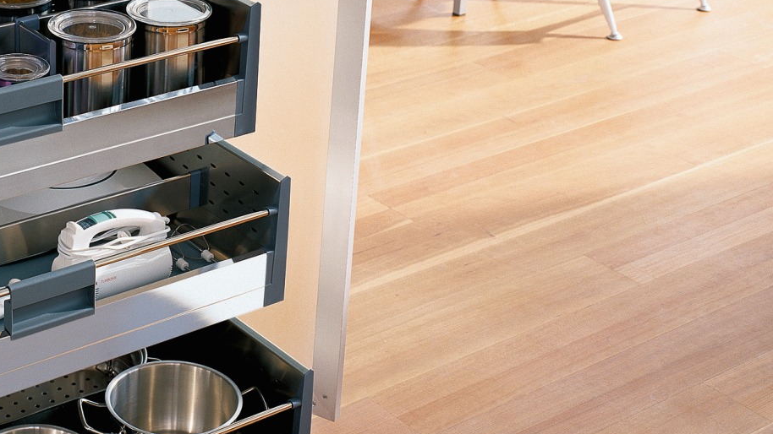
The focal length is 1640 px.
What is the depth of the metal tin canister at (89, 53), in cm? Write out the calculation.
Endpoints: (89, 9), (89, 112)
Physical size ≈ 13.1 cm
Apparent size = 112 - 9 = 103 px
Depth = focal length × physical size / apparent size = 1640 × 13.1 / 103 = 208.6 cm
